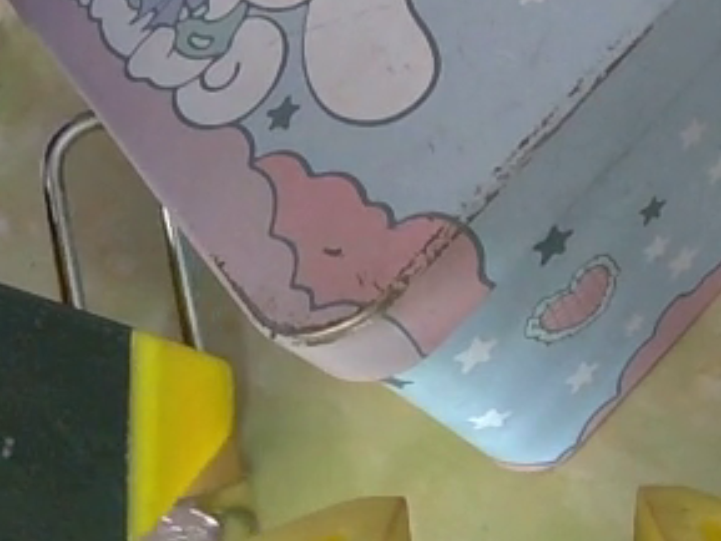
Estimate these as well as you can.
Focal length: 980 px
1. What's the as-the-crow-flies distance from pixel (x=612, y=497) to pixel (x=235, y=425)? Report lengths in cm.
~8.8 cm
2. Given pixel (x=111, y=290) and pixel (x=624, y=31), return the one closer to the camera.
pixel (x=624, y=31)
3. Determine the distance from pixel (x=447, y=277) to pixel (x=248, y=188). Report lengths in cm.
~3.5 cm
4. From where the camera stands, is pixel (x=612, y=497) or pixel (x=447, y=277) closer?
pixel (x=447, y=277)
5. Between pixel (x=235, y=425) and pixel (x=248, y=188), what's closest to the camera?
pixel (x=248, y=188)
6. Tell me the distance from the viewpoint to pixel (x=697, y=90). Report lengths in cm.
~13.6 cm
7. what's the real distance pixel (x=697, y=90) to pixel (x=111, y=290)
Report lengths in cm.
~17.4 cm
